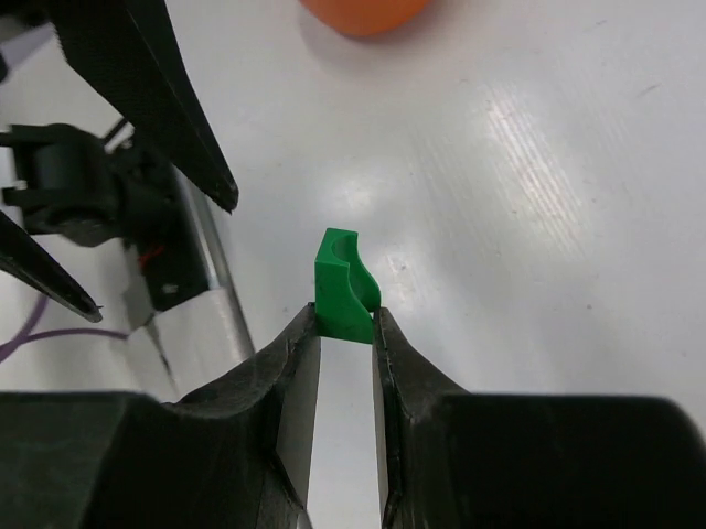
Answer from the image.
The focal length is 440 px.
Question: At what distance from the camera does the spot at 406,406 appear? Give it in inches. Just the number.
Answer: 1.3

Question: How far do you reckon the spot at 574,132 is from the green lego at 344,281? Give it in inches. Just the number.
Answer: 11.0

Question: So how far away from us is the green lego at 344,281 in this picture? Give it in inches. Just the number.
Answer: 4.8

